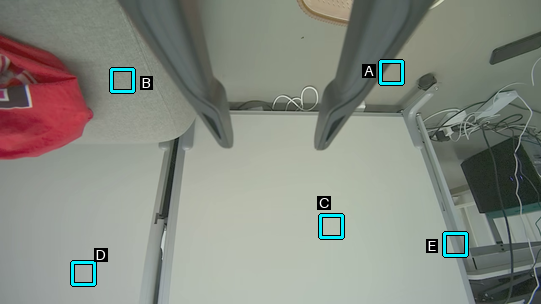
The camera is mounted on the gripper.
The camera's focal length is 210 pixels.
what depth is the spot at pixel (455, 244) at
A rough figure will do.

Approx. 72 centimetres.

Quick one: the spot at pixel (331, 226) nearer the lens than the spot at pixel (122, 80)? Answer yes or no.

No.

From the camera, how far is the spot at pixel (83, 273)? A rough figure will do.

Approx. 56 centimetres.

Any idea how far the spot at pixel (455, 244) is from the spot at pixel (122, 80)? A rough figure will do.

Approx. 108 centimetres.

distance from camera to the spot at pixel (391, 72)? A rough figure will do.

Approx. 80 centimetres.

